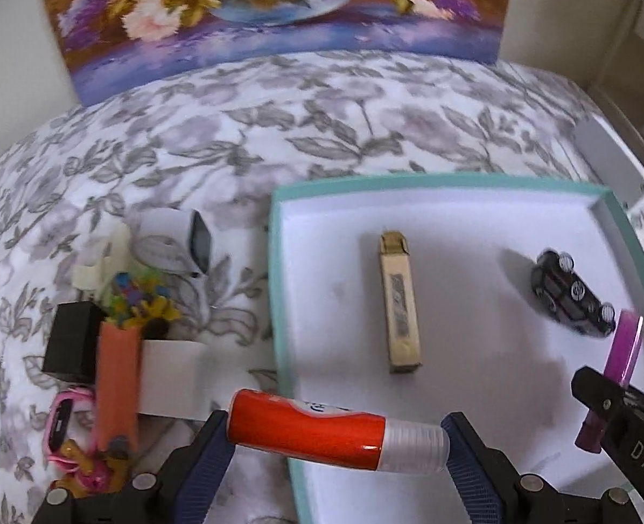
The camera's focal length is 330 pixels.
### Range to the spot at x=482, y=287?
Estimated at 19.5 cm.

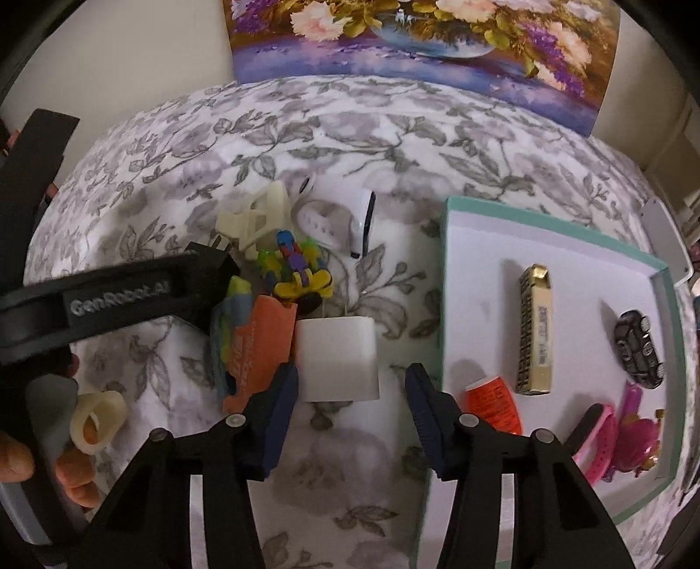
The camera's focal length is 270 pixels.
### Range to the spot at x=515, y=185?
Estimated at 19.2 cm.

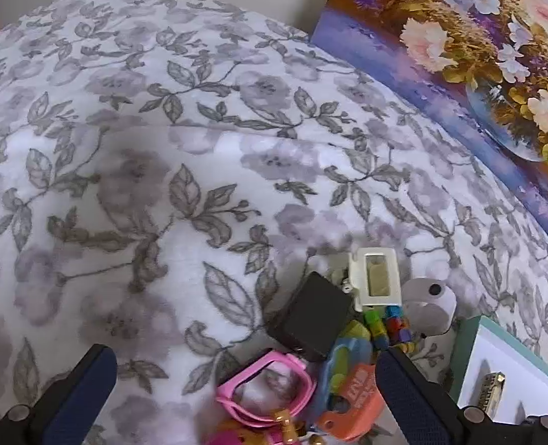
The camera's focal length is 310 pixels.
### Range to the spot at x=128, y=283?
Estimated at 20.2 cm.

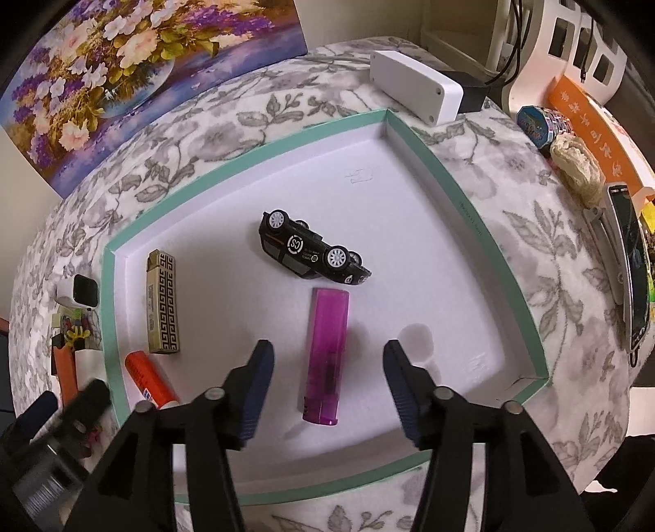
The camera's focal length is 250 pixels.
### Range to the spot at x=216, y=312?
Estimated at 16.5 cm.

